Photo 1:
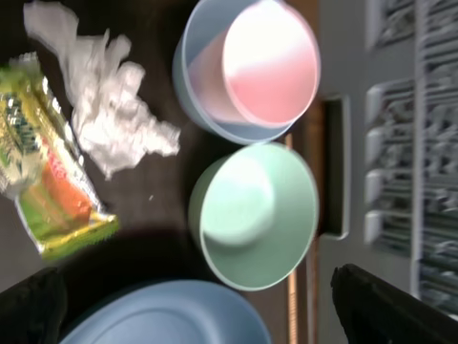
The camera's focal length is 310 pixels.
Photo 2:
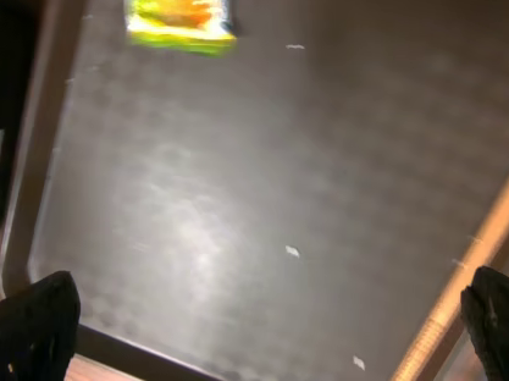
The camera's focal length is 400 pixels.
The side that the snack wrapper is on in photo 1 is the left.
